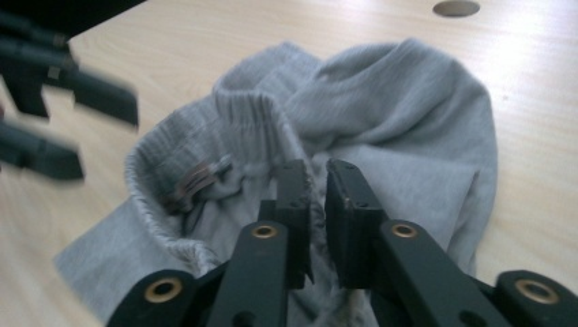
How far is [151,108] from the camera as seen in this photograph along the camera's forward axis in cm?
32.8

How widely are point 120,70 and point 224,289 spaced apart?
44.1 centimetres

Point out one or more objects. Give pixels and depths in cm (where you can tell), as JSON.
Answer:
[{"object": "ribbed waistband", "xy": [246, 113], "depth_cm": 18.2}, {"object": "cloth", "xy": [314, 205]}]

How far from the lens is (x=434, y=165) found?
168mm

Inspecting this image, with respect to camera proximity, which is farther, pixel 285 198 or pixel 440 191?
pixel 440 191

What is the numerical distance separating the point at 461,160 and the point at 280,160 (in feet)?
0.38

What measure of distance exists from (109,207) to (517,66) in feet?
1.23

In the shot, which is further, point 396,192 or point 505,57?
point 505,57

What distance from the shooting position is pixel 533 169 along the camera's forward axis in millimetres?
194

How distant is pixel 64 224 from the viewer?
238 mm

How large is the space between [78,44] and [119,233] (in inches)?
17.69

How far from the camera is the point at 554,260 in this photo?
0.16 m

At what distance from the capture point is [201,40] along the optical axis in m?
0.42

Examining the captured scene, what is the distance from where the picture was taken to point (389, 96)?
0.20 m

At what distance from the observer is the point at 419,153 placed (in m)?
0.20

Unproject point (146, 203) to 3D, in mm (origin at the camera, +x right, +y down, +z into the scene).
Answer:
(-83, 24, 174)

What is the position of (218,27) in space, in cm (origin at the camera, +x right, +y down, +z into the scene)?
(-10.3, -20.1, 43.7)

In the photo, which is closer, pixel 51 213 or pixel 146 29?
pixel 51 213
